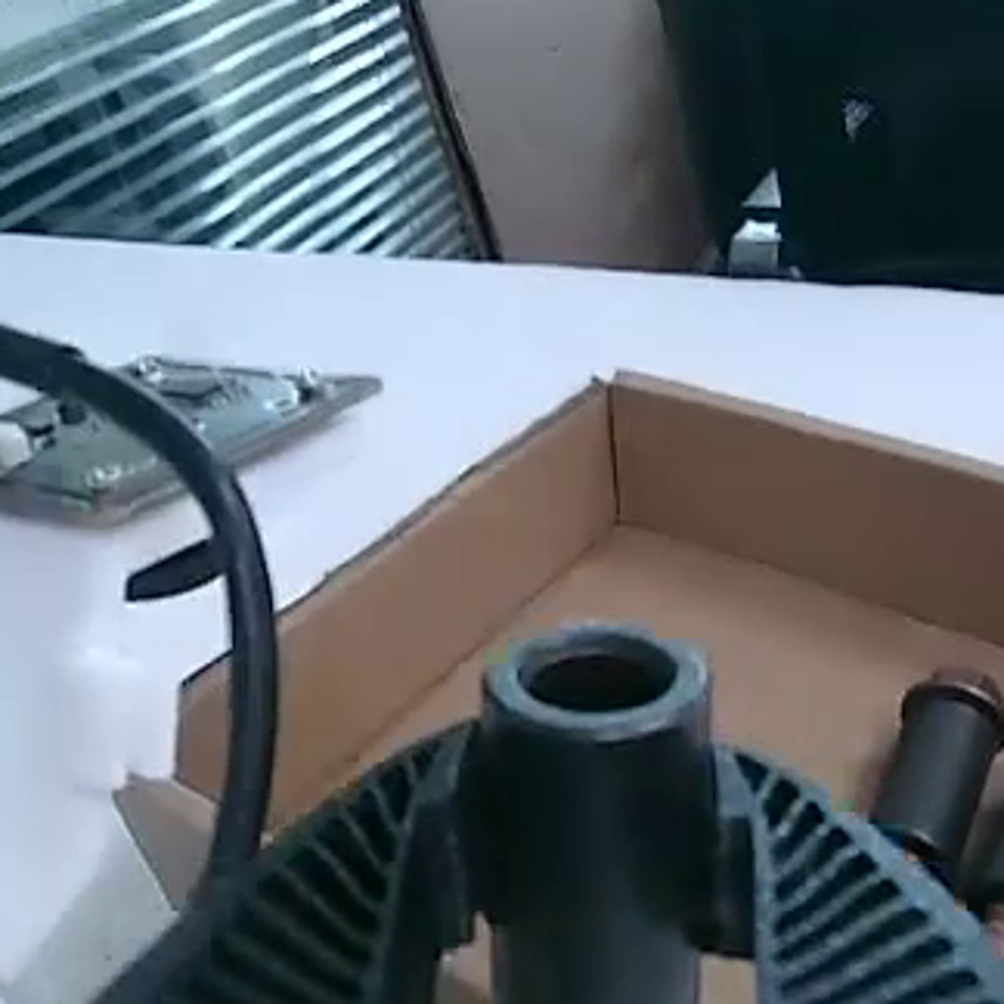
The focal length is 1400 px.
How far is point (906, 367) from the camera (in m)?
0.452
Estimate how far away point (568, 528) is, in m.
0.367
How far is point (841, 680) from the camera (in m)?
0.319
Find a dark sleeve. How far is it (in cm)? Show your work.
Pixel: (593, 872)
Edges: (472, 880), (726, 824)
Size in pixels = sqrt((726 - 472)**2 + (880 - 824)**2) = 260 px
Real size ~ 2.3 cm
Distance = focal length * real size / size in pixels = 1400 * 2.3 / 260 = 12.4 cm
